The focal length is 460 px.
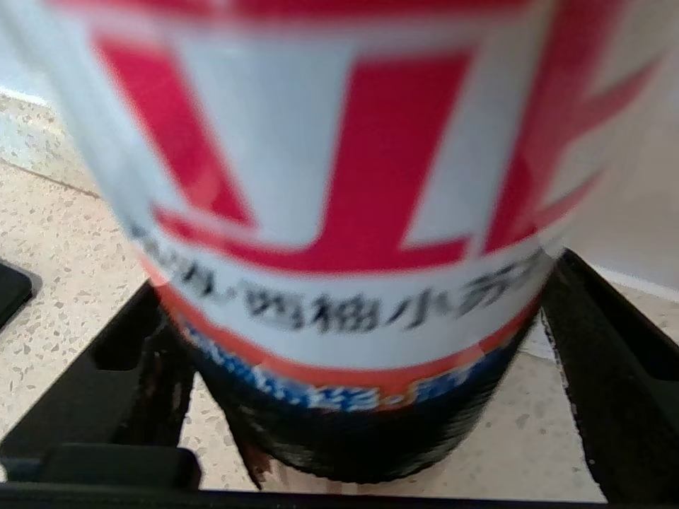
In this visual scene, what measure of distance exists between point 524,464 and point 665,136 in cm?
11.5

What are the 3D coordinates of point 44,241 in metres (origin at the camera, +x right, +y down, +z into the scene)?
(-0.142, -0.006, 0.217)

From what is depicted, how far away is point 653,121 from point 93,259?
225mm

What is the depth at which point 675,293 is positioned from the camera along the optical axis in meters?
0.17

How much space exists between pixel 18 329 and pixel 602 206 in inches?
9.21

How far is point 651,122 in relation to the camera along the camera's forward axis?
0.14m

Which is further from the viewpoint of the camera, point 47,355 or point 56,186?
point 56,186

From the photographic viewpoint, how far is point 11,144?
237mm

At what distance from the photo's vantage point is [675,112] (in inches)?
5.17

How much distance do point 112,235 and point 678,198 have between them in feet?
0.76

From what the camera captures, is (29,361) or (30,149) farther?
(30,149)

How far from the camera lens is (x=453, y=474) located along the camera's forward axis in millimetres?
156

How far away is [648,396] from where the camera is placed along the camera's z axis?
7.1 centimetres

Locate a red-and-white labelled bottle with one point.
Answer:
(334, 213)

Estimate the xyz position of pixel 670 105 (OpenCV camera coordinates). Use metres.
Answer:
(0.094, -0.042, 0.131)

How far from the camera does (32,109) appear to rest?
230 mm

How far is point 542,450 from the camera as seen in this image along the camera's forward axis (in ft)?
0.53
